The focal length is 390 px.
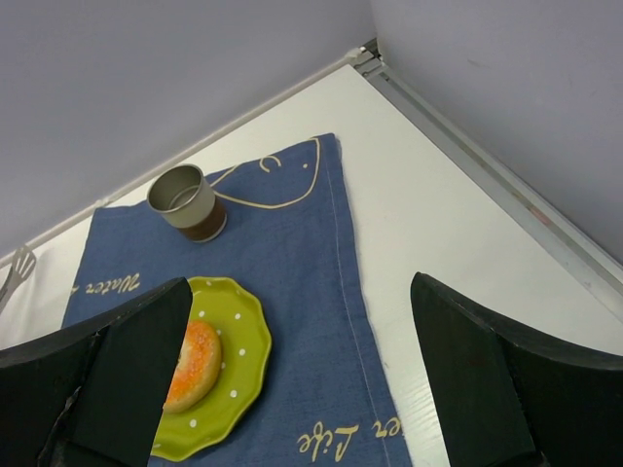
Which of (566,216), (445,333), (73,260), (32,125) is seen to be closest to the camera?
(445,333)

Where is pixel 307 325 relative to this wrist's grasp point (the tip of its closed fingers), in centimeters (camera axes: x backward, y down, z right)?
(-25.7, 7.5, -0.1)

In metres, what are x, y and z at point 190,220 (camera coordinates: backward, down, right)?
(-0.481, -0.020, -0.154)

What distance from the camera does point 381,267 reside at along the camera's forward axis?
0.421 m

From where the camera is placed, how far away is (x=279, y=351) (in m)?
0.399

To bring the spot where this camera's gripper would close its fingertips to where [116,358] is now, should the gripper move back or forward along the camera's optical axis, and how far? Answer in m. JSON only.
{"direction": "back", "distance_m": 0.054}

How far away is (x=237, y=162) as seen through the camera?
23.26 inches

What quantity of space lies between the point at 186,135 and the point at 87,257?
0.821 ft

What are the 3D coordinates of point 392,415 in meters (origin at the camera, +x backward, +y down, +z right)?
(-0.339, 0.159, 0.070)

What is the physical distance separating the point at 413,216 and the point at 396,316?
0.122 m

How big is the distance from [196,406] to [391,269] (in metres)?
0.250

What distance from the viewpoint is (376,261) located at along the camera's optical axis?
0.427 metres

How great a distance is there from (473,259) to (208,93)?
474mm

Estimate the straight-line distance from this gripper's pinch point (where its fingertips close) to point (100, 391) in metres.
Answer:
0.077

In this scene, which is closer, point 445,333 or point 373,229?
point 445,333

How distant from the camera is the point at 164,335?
0.124m

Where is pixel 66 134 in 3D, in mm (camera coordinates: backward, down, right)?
(-574, -153, -372)

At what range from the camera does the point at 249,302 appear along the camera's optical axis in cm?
43.2

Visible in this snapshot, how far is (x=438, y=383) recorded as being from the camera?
0.116 metres

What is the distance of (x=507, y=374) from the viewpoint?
0.073 m

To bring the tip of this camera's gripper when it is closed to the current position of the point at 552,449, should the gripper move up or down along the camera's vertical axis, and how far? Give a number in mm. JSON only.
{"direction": "down", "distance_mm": 17}

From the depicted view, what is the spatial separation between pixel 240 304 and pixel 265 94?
385 mm

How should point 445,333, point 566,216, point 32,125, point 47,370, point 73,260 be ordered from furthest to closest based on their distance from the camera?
point 73,260, point 32,125, point 566,216, point 445,333, point 47,370

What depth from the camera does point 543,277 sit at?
0.363 meters

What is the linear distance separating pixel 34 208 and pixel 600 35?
77.3cm

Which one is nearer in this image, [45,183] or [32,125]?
[32,125]

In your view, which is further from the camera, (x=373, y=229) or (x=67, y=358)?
(x=373, y=229)
